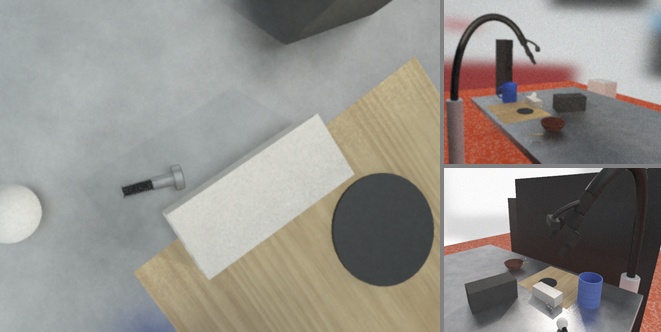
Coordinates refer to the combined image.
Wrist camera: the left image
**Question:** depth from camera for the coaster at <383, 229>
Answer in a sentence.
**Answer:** Measured from the camera, the coaster at <383, 229> is 35.3 centimeters away.

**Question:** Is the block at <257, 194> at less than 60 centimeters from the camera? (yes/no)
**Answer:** yes

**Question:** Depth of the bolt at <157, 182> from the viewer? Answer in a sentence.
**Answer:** The camera sees the bolt at <157, 182> at a depth of 30.6 centimeters.

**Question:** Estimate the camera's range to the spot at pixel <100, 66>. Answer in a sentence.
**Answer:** The spot at pixel <100, 66> appears at a camera distance of 31.5 centimeters.

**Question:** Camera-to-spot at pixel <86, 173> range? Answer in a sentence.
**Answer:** Along the camera's viewing axis, the spot at pixel <86, 173> is 30.9 centimeters out.

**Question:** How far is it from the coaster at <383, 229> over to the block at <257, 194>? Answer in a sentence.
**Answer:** The segment joining the coaster at <383, 229> and the block at <257, 194> has a length of 12.9 centimeters.

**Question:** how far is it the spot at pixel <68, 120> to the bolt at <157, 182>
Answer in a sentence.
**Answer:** A string stretched from the spot at pixel <68, 120> to the bolt at <157, 182> would measure 7.9 centimeters.

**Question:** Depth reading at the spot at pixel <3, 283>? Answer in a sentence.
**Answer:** The spot at pixel <3, 283> has a depth from the camera of 29.4 centimeters.

